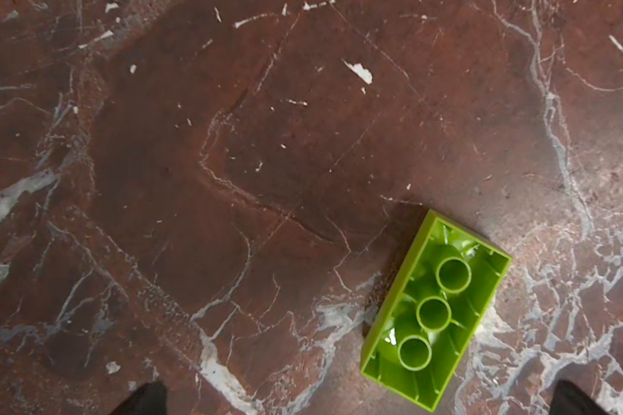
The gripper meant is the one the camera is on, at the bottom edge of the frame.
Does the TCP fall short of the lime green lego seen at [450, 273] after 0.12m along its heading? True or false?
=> false
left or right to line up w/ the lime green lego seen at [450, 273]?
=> right
